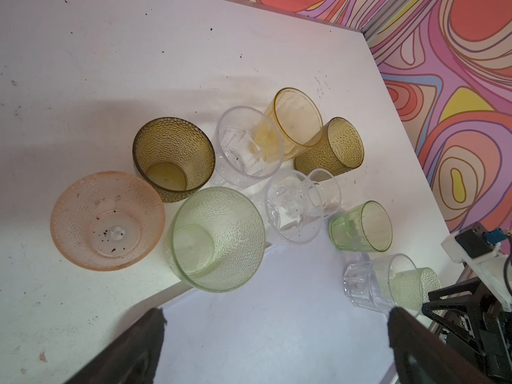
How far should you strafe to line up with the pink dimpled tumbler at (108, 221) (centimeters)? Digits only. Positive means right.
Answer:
-17.1
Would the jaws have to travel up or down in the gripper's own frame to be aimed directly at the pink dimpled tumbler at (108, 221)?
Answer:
down
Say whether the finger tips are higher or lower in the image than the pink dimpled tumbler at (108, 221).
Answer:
lower
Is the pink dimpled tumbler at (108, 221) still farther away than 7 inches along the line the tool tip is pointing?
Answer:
nope
